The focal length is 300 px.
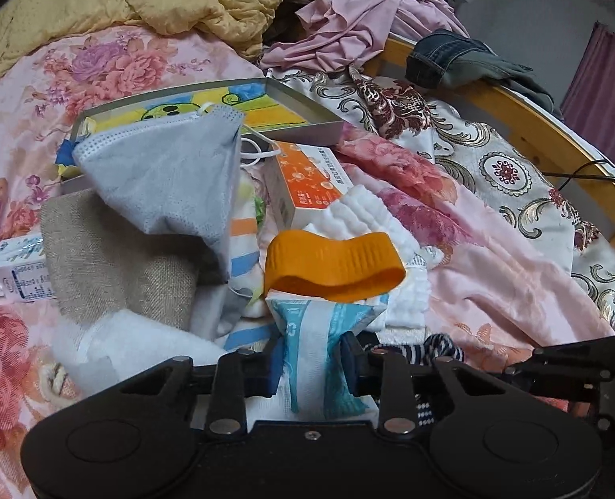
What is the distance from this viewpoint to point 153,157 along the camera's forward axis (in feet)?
0.391

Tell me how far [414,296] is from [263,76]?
1.808 ft

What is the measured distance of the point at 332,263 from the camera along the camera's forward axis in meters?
0.207

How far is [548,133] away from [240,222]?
0.508 m

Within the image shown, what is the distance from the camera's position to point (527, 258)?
28.6 cm

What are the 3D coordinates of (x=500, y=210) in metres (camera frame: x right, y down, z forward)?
(0.266, -0.059, 0.349)

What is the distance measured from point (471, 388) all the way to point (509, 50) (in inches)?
114.34

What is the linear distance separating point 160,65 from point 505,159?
0.673 metres

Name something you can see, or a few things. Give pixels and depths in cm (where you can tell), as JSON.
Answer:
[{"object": "pink floral bedspread", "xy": [489, 273], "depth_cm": 24.7}, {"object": "grey folded face mask", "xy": [166, 170], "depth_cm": 12.0}, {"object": "beige woven cloth", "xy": [110, 265], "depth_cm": 12.4}, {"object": "striped white-orange-blue cloth", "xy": [244, 241], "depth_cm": 18.5}, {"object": "orange-and-white cardboard box", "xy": [305, 182], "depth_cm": 27.8}, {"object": "bright orange ribbed rubbery band", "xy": [333, 265]}]

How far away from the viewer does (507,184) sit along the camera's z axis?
0.348m

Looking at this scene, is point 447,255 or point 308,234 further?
point 447,255

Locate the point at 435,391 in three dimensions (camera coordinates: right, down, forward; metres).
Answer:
(0.039, 0.043, 0.078)

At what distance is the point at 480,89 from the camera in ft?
1.370

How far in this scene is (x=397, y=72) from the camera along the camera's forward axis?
1.805ft

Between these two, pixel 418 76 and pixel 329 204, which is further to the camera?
pixel 418 76

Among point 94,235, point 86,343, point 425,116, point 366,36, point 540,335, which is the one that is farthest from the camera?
point 366,36

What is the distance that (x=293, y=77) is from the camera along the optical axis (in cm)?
56.2

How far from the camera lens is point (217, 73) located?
1.769 feet
